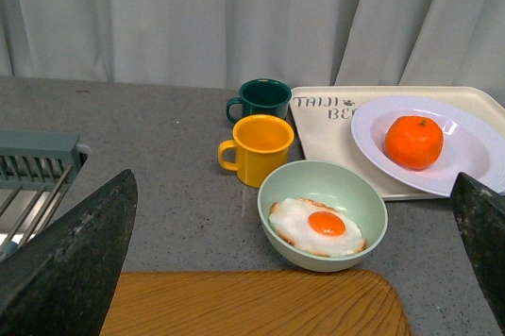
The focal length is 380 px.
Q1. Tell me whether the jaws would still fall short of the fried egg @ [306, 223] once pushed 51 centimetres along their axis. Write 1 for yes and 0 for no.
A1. 0

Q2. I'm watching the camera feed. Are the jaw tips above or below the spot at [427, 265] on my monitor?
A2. The jaw tips appear above the spot at [427, 265] in the picture.

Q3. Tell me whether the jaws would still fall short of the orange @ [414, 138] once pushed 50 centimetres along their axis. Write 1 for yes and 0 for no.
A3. 0

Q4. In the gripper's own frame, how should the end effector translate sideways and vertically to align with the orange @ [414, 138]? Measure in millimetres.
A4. The sideways and vertical offset from the gripper's axis to the orange @ [414, 138] is 202 millimetres to the right and 210 millimetres down.

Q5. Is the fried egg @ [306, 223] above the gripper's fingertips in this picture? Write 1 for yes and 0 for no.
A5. 0.

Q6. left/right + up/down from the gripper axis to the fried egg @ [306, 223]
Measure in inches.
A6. Go 1.8 inches to the right and 9.6 inches down.

